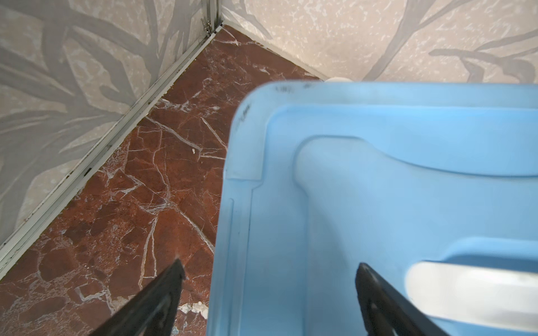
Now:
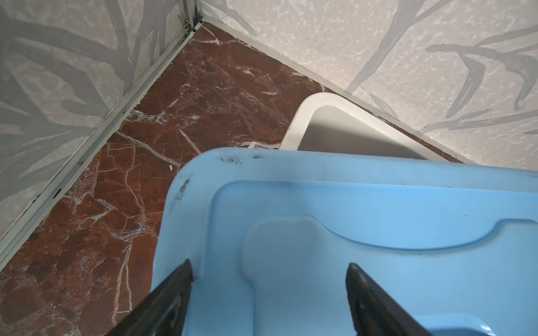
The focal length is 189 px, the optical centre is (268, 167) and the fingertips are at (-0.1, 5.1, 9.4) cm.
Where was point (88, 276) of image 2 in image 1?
[118, 243]
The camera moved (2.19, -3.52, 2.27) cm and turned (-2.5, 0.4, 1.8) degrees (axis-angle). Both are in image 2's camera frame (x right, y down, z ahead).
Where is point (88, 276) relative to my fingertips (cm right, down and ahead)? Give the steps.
Same point in image 1: (118, 243)
Lens distortion: small
Without the rotation = (118, 243) rotated by (2.5, -0.4, -1.8) degrees = (121, 239)
Parallax in y = 239 − 276 = -37 px
Pixels from centre = 239 − 167 = 72 px
Depth = (focal length × move down − pixels from centre × move ahead) ÷ parallax = (189 × (-3.52) − 72 × 2.27) ÷ (-37) = (-665.28 − 163.44) ÷ (-37) = -828.72 ÷ (-37) = 22.4 cm
Right of the camera ≈ -21.4 cm
Down from the camera ≈ 12.1 cm
From the fingertips = (right, down, depth) − fingertips = (-21.4, 12.1, 22.4) − (-0.1, 5.1, 9.4) = (-21.3, 7.0, 13.0) cm
Between the fingers? no
